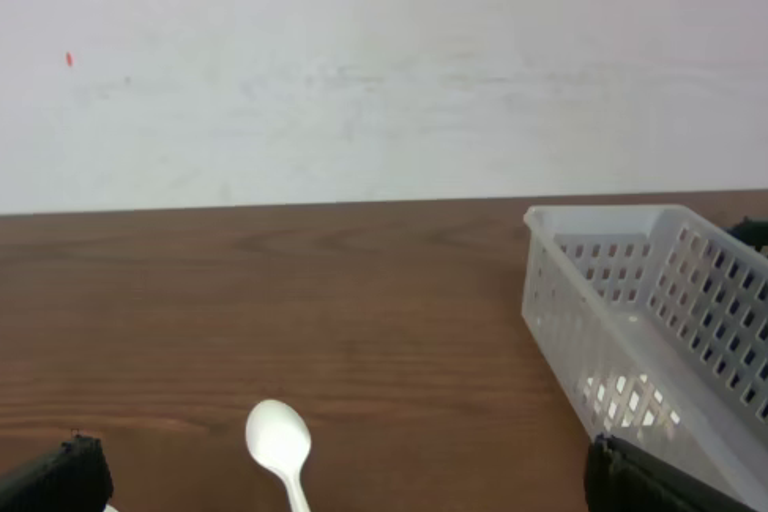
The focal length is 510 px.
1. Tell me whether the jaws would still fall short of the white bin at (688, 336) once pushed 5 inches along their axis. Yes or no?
yes
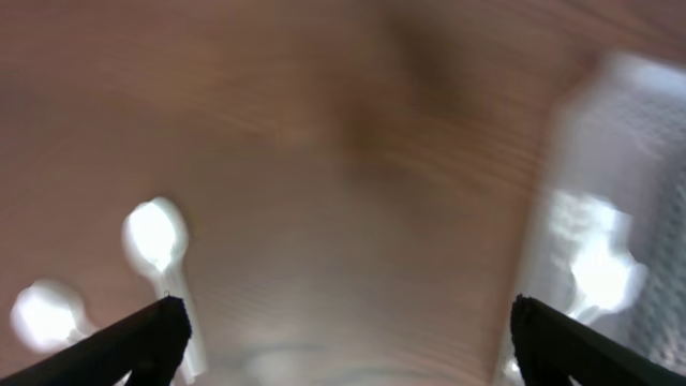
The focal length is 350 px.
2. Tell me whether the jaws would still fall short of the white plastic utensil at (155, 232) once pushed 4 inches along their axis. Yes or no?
yes
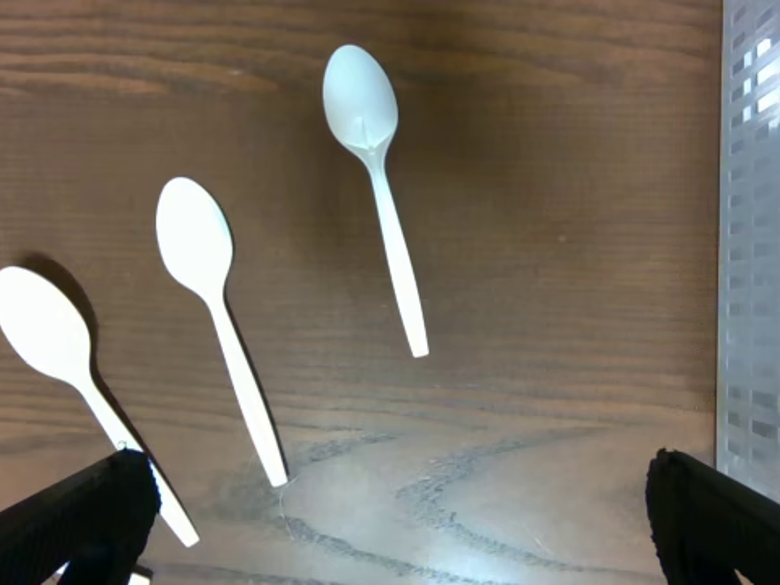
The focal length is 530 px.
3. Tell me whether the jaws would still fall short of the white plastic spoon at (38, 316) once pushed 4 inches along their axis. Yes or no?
yes
